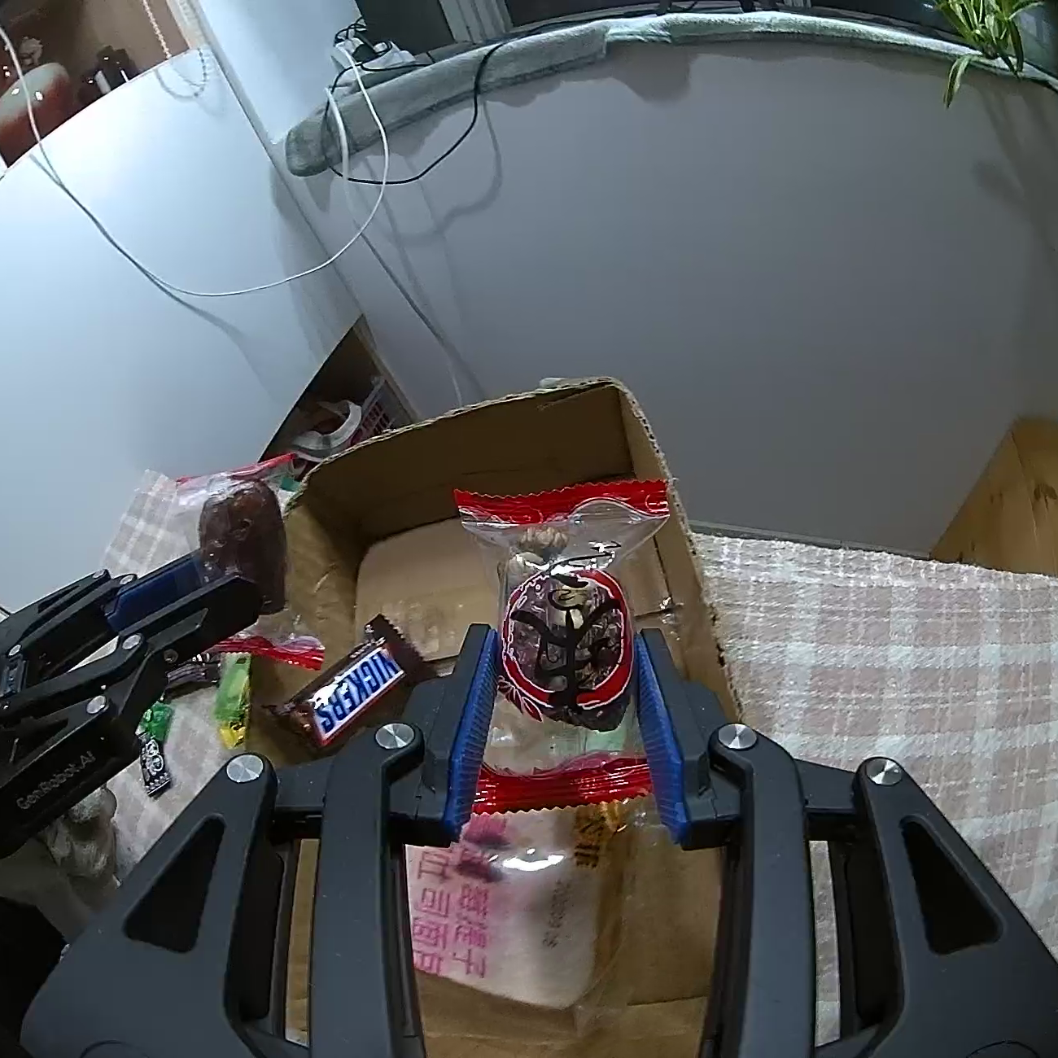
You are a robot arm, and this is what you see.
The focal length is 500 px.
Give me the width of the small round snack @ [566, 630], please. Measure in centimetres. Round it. 3cm
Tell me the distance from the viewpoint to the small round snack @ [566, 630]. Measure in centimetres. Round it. 11cm
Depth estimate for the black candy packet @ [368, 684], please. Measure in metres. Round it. 0.19m
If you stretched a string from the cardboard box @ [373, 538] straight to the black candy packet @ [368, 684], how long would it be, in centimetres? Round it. 10cm
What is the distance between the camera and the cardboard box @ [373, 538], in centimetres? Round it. 26cm
